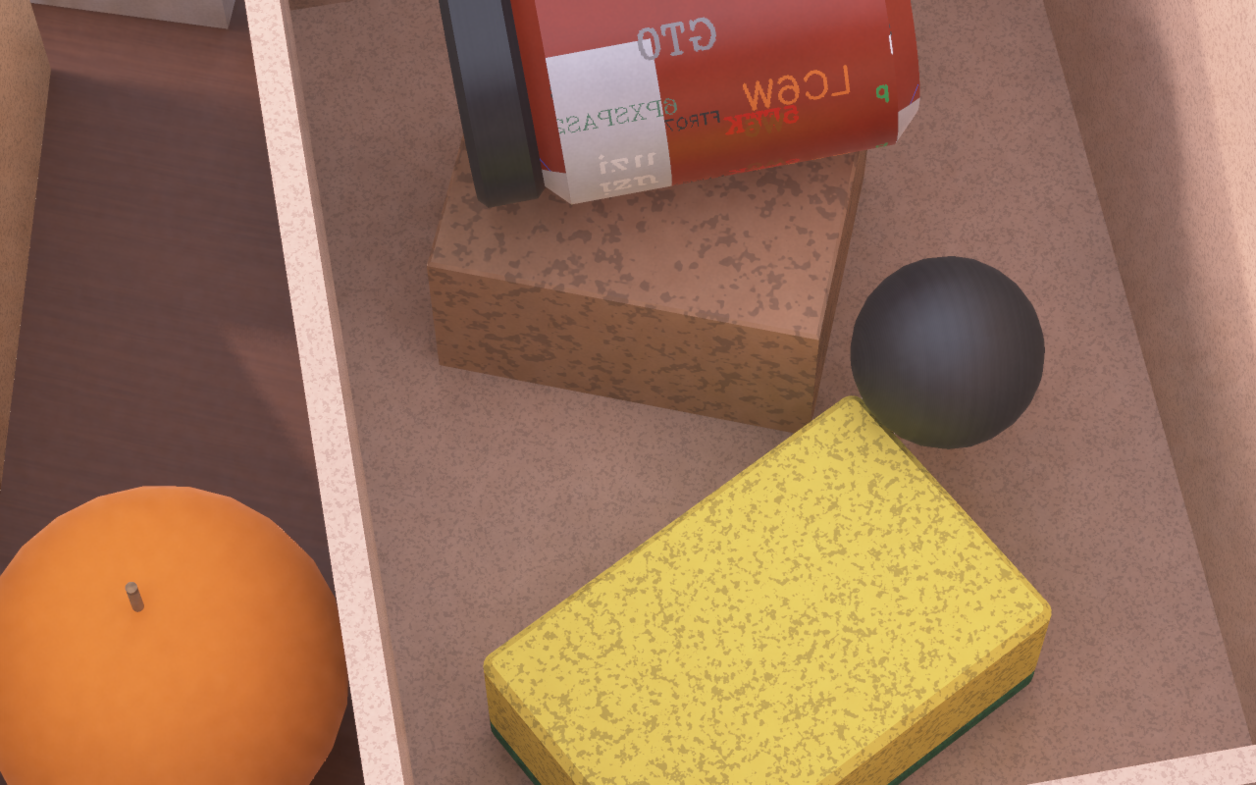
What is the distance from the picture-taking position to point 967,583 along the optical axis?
27.80 inches

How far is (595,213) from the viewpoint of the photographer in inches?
28.92

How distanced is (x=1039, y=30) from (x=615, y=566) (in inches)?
7.78

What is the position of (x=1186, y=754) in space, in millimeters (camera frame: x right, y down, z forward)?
(126, 81, 731)

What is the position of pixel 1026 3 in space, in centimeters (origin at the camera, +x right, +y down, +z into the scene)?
(10.0, -9.8, 81.9)

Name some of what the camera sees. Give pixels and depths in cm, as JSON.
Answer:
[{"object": "ball", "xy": [947, 352], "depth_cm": 70.0}]

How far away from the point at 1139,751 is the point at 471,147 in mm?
203

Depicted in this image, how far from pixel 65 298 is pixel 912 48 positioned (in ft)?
0.734

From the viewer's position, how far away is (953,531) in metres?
0.712

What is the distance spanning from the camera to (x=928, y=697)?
695mm

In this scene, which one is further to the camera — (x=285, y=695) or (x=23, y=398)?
(x=23, y=398)

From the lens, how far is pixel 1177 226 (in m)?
0.722

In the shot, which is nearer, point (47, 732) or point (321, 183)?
point (47, 732)

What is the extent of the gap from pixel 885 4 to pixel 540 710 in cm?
16.7

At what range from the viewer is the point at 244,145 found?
0.805 m

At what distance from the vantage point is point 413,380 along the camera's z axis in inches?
30.44

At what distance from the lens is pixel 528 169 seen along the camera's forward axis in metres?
0.698

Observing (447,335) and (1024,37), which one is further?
(1024,37)
